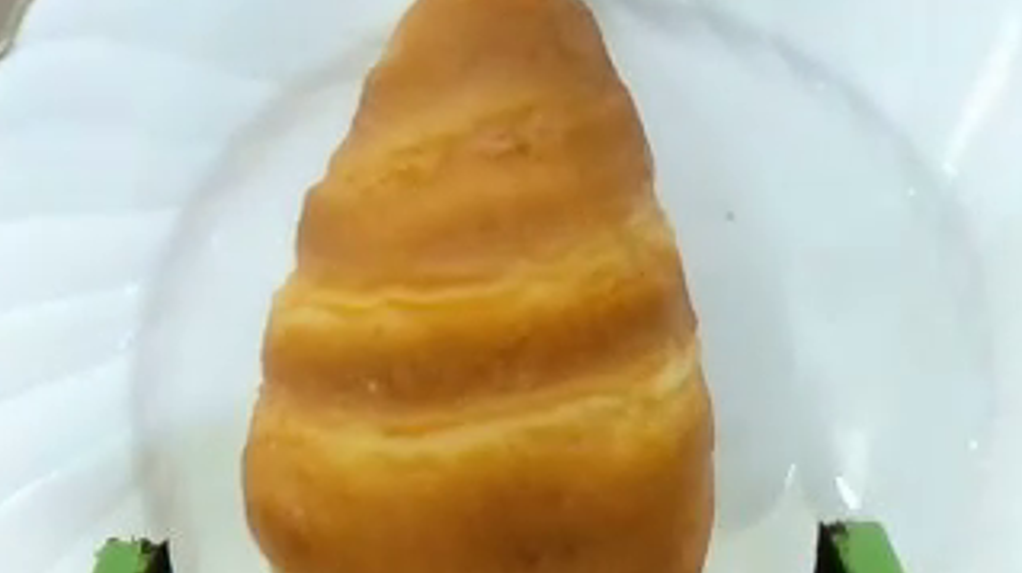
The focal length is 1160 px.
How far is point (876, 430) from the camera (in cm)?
18.2
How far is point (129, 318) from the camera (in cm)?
18.2
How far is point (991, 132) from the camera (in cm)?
16.5
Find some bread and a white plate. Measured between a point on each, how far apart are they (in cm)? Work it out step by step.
Bread: at (482, 379), depth ≈ 14.5 cm
White plate: at (956, 62), depth ≈ 16.2 cm
Difference across the image ≈ 8.5 cm
Depth difference = 16.2 - 14.5 = 1.7 cm
Straight-line distance = sqrt(difference across the image^2 + depth difference^2) = sqrt(8.5^2 + 1.7^2) = 8.7 cm
